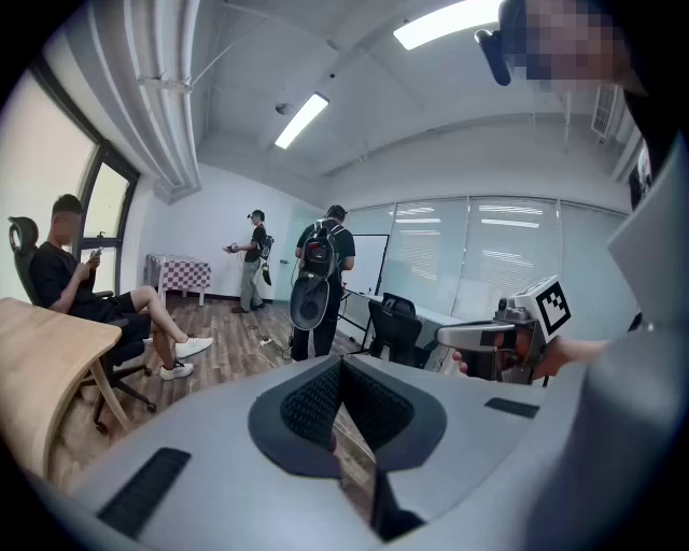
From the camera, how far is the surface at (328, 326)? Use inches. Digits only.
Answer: 55.7
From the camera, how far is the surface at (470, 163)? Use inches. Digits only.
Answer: 60.8
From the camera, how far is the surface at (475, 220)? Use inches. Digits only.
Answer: 61.0
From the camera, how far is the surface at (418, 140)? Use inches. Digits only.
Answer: 83.5
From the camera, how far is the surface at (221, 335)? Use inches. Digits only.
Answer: 68.0
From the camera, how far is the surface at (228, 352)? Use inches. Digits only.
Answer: 57.8
